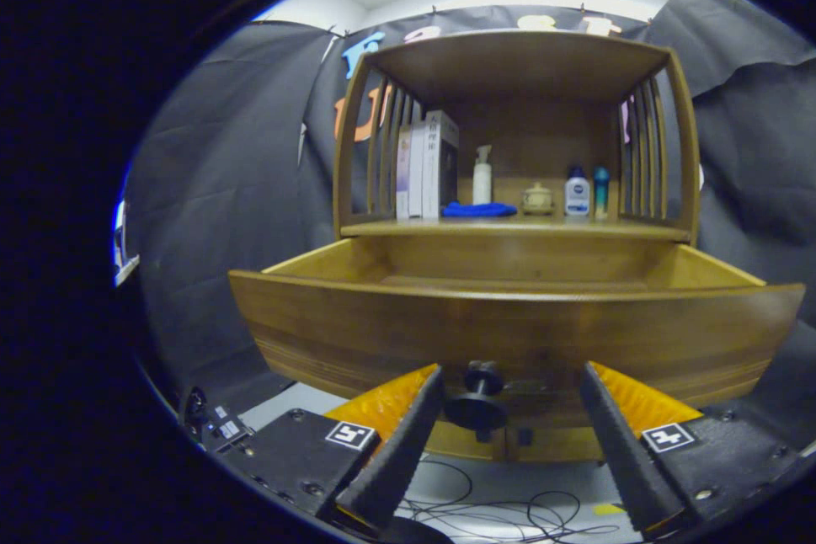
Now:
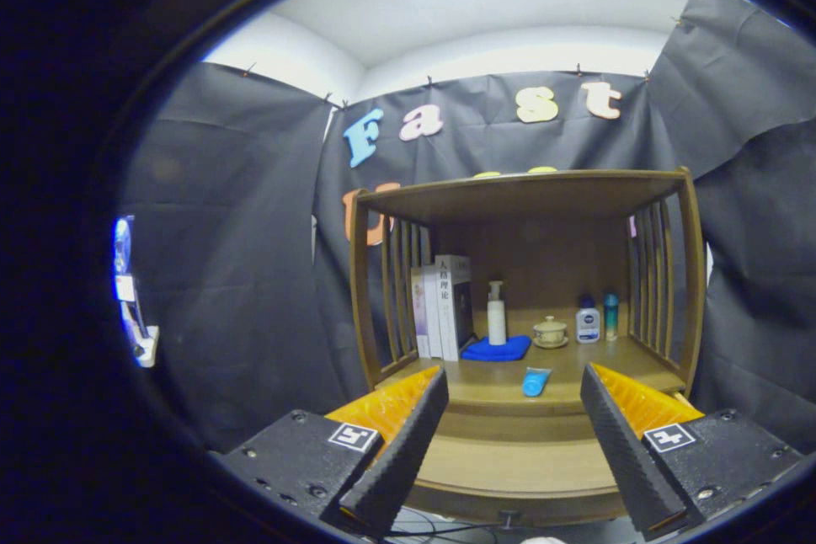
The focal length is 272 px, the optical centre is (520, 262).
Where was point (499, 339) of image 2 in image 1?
[484, 199]
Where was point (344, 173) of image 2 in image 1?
[338, 84]
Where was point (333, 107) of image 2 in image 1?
[334, 36]
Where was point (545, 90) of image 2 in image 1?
[547, 18]
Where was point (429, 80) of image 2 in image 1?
[433, 9]
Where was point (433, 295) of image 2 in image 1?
[419, 148]
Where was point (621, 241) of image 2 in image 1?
[612, 126]
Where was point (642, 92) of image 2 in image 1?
[642, 32]
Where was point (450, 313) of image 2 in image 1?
[435, 167]
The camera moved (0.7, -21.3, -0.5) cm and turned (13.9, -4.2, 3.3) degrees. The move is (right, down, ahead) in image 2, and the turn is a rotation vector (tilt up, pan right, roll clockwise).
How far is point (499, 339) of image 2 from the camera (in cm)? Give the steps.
In image 1: (484, 199)
Lens distortion: too large to triangulate
Depth by eye: about 65.6 cm
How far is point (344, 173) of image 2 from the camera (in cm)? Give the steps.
In image 1: (338, 84)
Lens distortion: too large to triangulate
Depth by eye: about 107.3 cm
